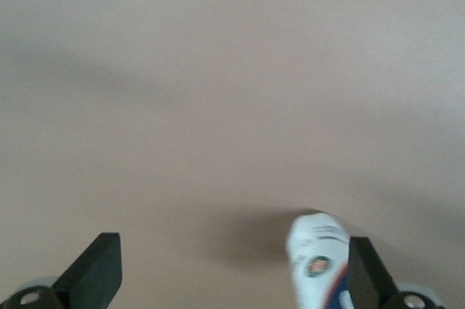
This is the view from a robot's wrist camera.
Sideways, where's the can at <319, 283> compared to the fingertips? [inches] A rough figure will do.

right: 3

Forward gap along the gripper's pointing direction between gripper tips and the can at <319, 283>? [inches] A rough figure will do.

8

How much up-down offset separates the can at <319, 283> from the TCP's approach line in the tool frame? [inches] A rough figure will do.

down: 5

